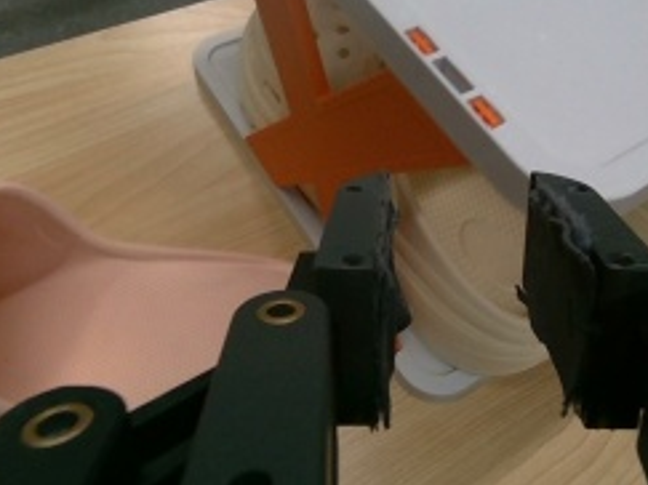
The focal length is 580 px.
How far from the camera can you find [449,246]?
0.868ft

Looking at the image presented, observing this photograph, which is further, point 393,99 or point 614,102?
point 393,99

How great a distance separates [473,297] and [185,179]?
0.175 meters

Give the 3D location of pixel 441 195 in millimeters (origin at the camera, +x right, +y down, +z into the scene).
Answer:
(58, -23, 278)

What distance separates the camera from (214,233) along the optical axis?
310 mm

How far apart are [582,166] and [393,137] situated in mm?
73

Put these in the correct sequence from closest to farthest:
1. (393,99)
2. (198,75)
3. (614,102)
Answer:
(614,102) < (393,99) < (198,75)

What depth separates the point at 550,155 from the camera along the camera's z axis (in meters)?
0.127

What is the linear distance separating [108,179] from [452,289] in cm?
19.6

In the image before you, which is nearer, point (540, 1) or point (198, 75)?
point (540, 1)

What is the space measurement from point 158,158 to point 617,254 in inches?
11.51

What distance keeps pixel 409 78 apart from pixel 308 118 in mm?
87

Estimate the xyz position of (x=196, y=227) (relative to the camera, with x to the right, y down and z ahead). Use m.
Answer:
(-0.065, -0.008, 0.311)

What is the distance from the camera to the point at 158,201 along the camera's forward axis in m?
0.319

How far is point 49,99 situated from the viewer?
0.350 m

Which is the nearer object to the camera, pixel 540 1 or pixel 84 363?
pixel 540 1

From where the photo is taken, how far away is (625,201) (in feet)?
0.403

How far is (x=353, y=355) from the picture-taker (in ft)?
0.271

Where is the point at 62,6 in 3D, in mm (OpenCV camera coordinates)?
(-565, -517, 1321)

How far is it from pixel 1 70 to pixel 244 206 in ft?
0.564

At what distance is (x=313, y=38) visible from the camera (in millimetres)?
203

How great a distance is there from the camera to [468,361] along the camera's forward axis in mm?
249

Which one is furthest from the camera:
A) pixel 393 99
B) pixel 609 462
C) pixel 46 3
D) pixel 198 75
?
pixel 46 3
